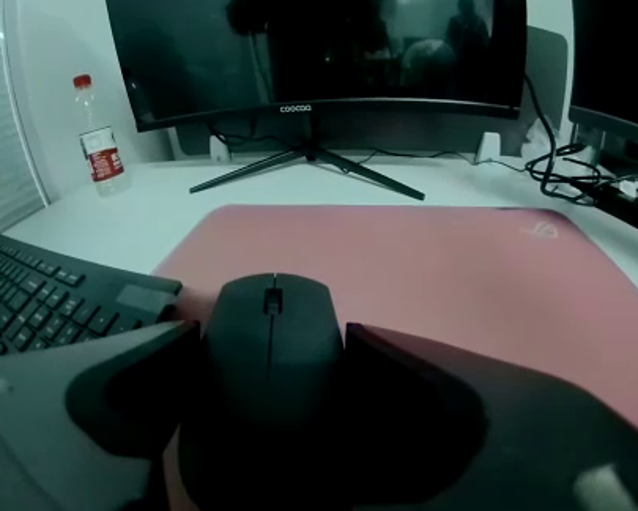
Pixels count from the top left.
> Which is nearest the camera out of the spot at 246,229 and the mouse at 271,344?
the mouse at 271,344
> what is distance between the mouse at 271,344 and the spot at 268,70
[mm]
316 mm
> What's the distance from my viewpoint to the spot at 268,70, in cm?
24.7 cm
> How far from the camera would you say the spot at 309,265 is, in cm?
19.0 cm
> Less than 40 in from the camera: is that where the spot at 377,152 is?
yes
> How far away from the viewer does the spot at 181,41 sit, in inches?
8.5 in
